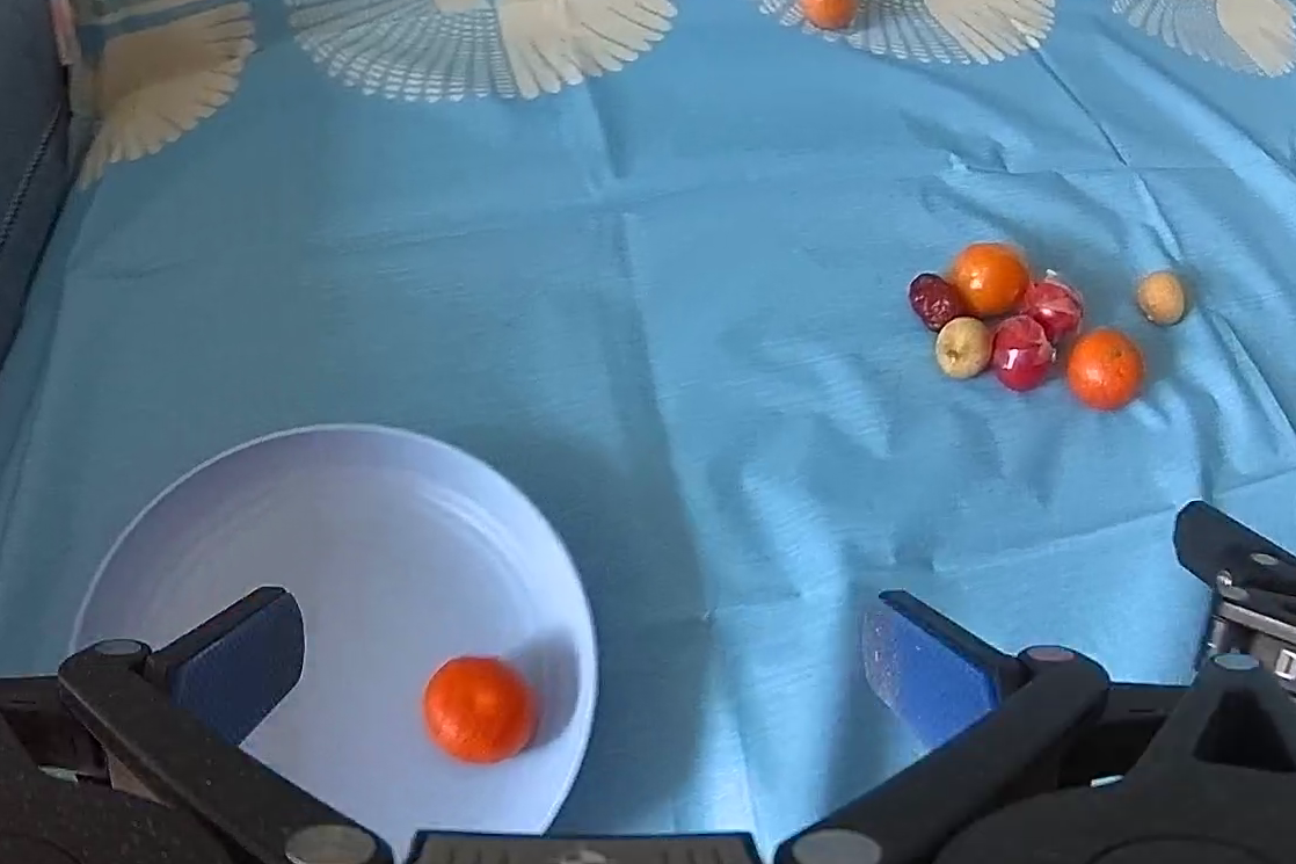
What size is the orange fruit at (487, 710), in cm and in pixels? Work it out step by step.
True size ≈ 3.7 cm
Edges: (423, 710), (537, 710)
Apparent size = 537 - 423 = 114 px
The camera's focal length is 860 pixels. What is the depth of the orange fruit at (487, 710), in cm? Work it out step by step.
Distance = focal length · true size / apparent size = 860 · 3.7 / 114 = 27.9 cm
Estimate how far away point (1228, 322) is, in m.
0.375
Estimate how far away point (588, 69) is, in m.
0.506
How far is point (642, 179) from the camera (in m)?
0.449
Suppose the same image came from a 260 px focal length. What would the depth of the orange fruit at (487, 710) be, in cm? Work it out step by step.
Distance = focal length · true size / apparent size = 260 · 3.7 / 114 = 8.4 cm
